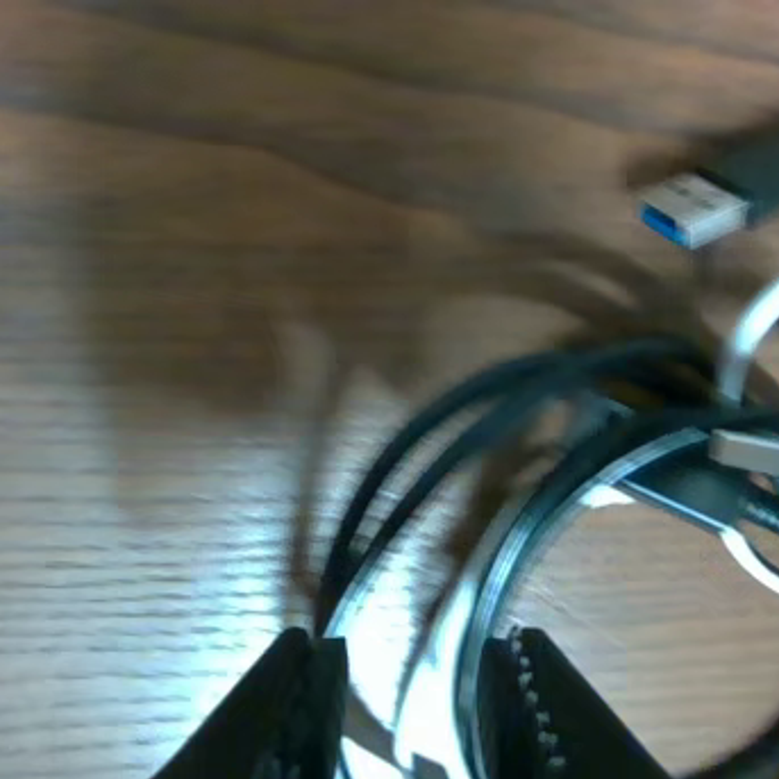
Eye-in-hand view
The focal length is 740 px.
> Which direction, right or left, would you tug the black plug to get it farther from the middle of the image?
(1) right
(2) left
(1) right
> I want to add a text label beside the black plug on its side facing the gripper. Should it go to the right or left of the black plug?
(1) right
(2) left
(2) left
